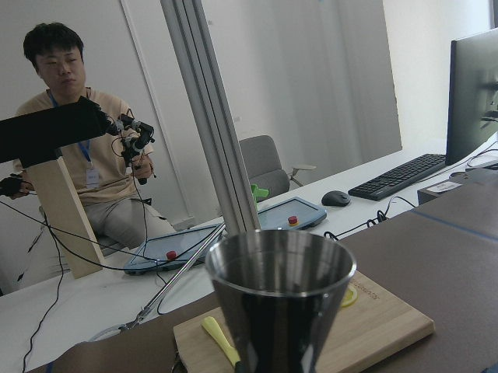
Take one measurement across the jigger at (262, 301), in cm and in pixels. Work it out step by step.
True span ≈ 7.0 cm
Edge pixels: (219, 301), (340, 301)
Apparent span = 340 - 219 = 121 px
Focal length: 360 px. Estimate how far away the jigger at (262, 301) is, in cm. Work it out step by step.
Distance from the camera = focal length * true span / apparent span = 360 * 7.0 / 121 = 20.8 cm
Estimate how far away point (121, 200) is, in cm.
161.9
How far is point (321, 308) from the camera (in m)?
0.201
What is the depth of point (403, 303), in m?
0.529
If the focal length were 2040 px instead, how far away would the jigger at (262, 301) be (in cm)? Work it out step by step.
Distance from the camera = focal length * true span / apparent span = 2040 * 7.0 / 121 = 118.0 cm
